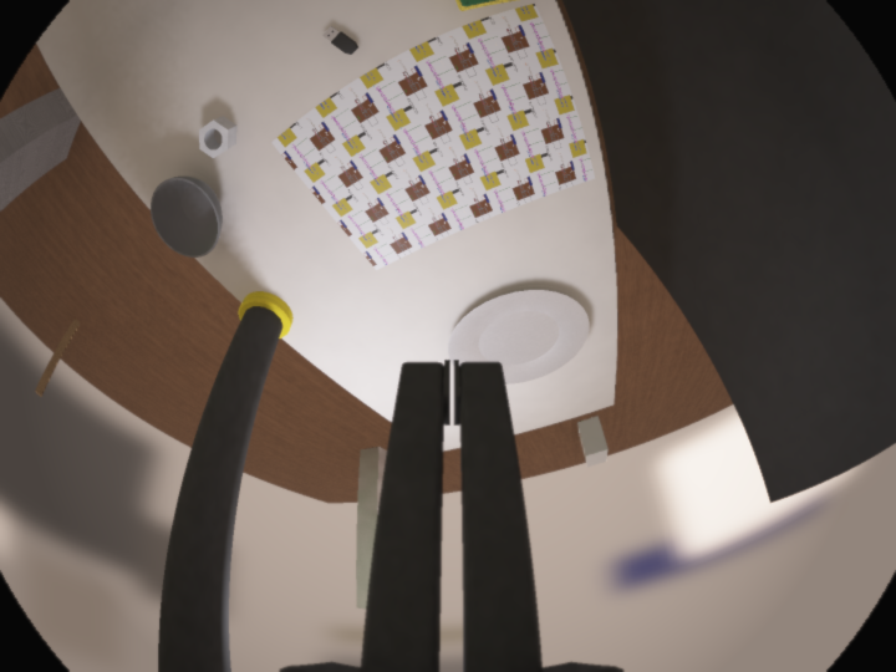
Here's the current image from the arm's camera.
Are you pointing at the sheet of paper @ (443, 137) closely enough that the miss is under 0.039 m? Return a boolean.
false

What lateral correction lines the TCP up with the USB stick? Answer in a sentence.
The side-to-side move that centers the gripper on the USB stick is 0.098 m left.

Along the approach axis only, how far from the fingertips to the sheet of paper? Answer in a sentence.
The axial distance from the jaws to the sheet of paper is 0.270 m.

